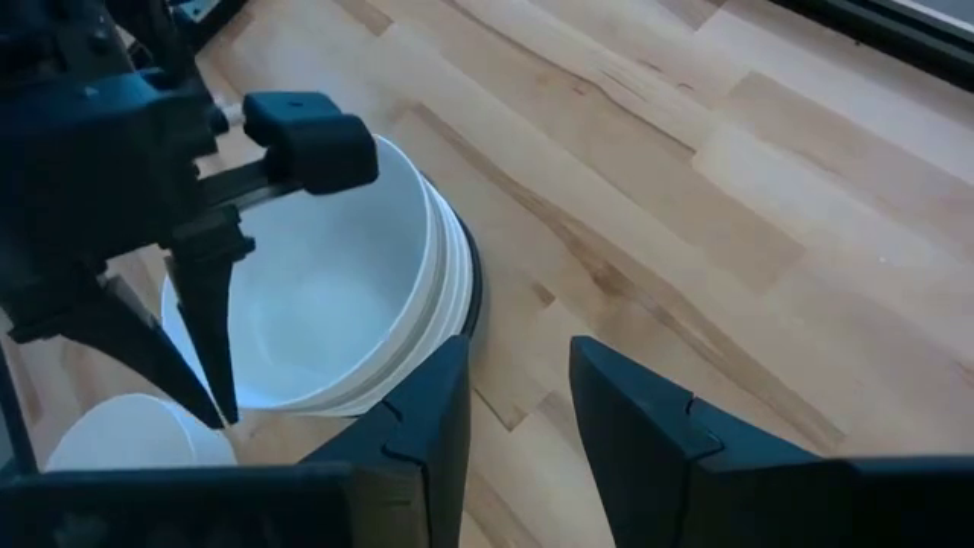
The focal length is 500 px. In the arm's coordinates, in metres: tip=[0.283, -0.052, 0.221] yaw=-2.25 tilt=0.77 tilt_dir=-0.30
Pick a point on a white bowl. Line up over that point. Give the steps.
White bowl: at (137, 433)
Where the gripper would land: (627, 416)
Offset right in the picture: about -0.366 m
Offset up in the picture: about -0.009 m
Picture right, in the arm's axes = (cos(yaw), sin(yaw)) = (cos(-2.25), sin(-2.25)) = (-0.628, -0.778)
Picture up, in the arm's axes = (-sin(yaw), cos(yaw)) = (0.778, -0.628)
Move = offset right * picture right + offset up * picture up = -0.366 * (-0.628, -0.778) + (-0.009) * (0.778, -0.628) = (0.223, 0.290) m
New position = tip + move = (0.283, -0.052) + (0.223, 0.290) = (0.506, 0.238) m
Distance to move = sqrt(0.223^2 + 0.290^2) = 0.366 m
Already lined up (within 0.02 m)? 0.366 >= 0.02, so no
